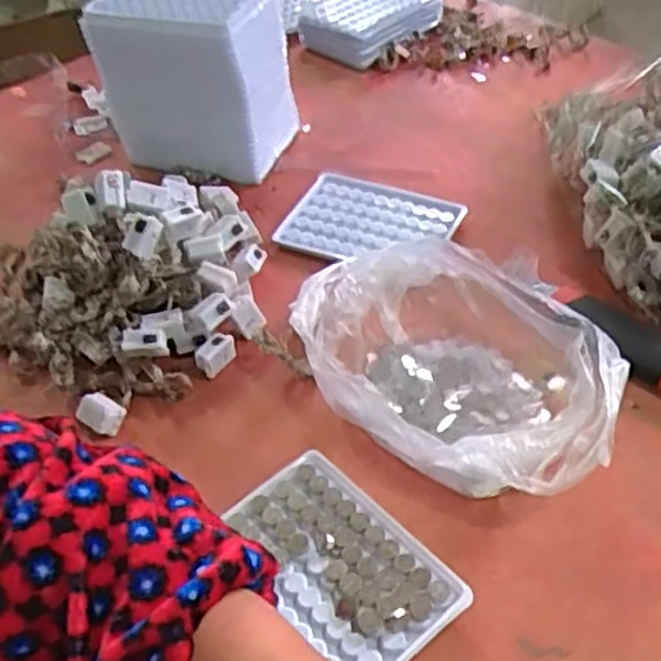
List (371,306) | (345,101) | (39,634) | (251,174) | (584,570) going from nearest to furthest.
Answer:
(39,634) → (584,570) → (371,306) → (251,174) → (345,101)

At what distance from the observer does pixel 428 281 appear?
0.517m

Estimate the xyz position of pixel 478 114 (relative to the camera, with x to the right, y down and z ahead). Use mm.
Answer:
(143, -203, 720)

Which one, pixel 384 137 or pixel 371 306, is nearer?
pixel 371 306

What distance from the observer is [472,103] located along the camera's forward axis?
0.732m

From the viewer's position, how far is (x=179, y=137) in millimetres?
655

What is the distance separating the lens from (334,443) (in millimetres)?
467

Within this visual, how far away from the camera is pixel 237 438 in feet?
1.567

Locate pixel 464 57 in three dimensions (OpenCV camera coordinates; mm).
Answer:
(140, -278, 785)

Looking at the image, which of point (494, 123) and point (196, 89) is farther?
point (494, 123)

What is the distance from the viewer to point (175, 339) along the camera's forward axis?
20.42 inches

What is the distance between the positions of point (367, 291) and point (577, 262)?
0.180 meters

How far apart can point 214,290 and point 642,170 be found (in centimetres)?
30.7

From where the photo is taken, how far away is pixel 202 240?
1.762 feet

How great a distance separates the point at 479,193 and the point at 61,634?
48.5 cm

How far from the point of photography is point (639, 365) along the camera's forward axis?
1.537ft

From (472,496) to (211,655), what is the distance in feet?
0.717

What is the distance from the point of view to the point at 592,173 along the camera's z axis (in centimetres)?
53.9

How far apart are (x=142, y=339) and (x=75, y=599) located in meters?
0.255

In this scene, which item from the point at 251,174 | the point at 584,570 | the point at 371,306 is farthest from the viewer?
the point at 251,174

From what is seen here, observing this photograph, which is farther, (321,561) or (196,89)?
(196,89)

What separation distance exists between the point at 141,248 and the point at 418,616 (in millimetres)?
287

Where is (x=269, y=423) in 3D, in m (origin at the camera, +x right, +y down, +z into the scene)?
(-0.038, 0.061, 0.484)
